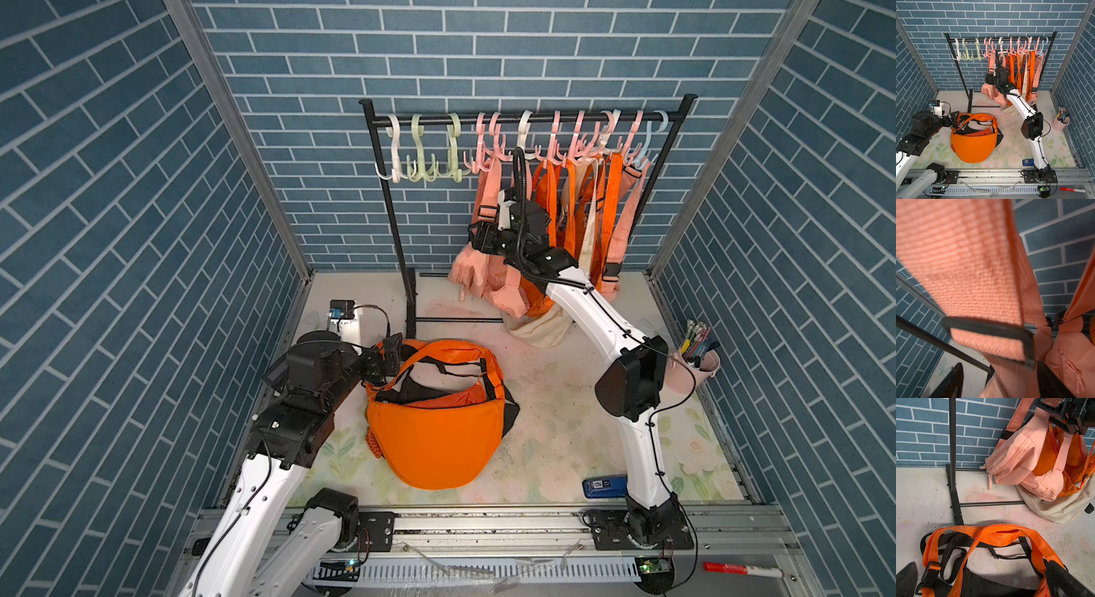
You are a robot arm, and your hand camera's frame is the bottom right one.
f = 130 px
distance, fingertips to the pale pink bag at pixel (1017, 458) (centimeters) = 31
